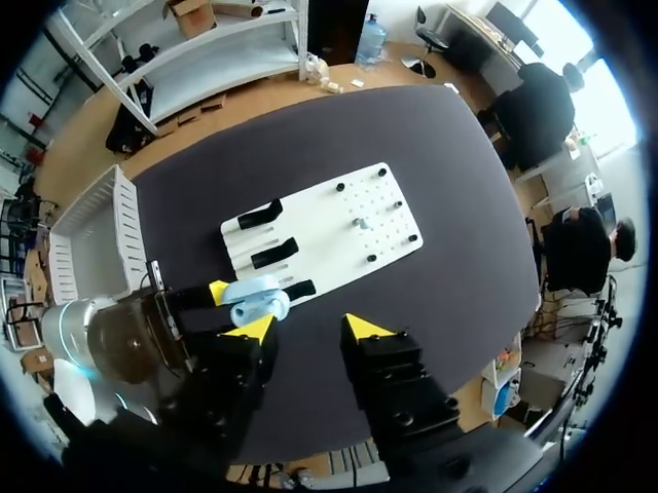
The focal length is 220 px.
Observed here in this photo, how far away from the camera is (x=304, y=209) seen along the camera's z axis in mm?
332

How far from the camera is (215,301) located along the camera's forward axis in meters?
0.169

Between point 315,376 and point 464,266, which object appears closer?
point 315,376

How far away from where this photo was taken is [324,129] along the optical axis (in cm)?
36.2

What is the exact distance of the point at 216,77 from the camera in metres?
1.042

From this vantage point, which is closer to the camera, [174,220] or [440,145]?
[174,220]

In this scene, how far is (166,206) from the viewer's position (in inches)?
12.84

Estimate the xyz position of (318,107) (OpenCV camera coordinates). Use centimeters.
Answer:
(0.4, -25.9, 37.0)

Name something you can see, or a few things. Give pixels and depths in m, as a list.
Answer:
- board (339,242): 0.328 m
- case (257,301): 0.167 m

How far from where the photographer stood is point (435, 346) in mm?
320

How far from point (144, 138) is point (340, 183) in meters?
1.568

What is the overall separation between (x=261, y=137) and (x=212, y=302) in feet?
0.994

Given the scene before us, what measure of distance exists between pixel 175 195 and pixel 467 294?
1.892 ft

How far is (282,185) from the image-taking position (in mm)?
343

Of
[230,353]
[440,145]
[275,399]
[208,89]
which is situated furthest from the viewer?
[208,89]

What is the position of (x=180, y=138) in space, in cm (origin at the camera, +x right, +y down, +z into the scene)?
(-89.8, -67.2, 112.2)

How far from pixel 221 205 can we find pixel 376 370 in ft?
1.099

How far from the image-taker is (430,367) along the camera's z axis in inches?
12.36
